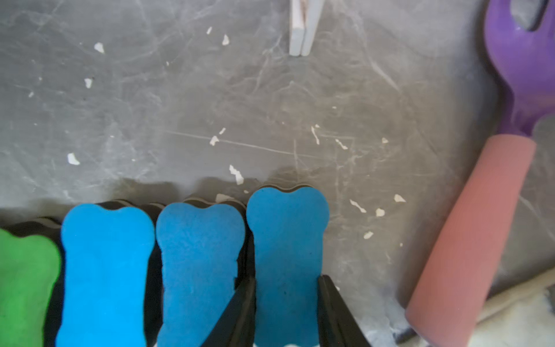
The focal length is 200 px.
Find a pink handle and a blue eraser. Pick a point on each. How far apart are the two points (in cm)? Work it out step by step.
Pink handle: pixel (468, 240), depth ≈ 9.5 cm
Blue eraser: pixel (287, 240), depth ≈ 8.7 cm
Offset in the image plane ≈ 8.9 cm
Depth offset = 9.5 − 8.7 = 0.8 cm
Straight-line distance = √(offset in the image plane² + depth offset²) = √(8.9² + 0.8²) = 8.9 cm
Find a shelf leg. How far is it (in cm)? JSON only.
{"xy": [302, 27], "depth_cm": 8.8}
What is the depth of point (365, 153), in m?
0.109
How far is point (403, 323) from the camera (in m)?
0.113
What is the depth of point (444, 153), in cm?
11.0
